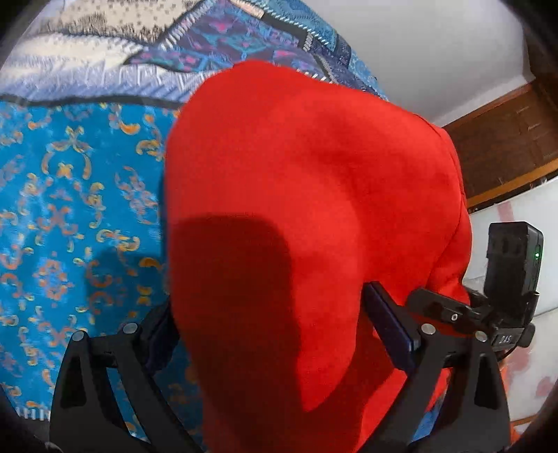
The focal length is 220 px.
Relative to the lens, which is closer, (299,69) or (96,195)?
(96,195)

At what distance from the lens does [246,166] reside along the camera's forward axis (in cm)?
7.6

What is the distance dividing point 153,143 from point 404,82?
1.80 metres

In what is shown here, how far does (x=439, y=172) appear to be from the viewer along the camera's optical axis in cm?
10.5

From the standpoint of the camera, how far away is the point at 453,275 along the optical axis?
0.13 metres

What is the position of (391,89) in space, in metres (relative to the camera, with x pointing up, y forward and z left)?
(1.054, 1.254, -0.869)

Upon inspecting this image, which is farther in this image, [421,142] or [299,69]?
[299,69]

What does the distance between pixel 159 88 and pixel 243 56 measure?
0.11 meters

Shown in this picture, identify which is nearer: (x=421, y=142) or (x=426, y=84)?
(x=421, y=142)

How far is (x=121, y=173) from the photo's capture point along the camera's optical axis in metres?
0.11

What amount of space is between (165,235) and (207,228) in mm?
72

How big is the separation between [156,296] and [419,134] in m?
0.20

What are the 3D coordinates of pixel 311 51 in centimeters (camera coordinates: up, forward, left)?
(33.2, 30.6, -6.2)

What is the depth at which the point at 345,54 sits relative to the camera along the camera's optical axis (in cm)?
35.9

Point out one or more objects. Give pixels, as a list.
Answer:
- large red garment (296, 208)
- patchwork bedspread (70, 194)

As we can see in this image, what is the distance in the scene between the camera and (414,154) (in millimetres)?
95

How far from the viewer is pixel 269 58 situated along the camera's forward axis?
0.18 m

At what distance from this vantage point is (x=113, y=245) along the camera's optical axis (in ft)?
0.36
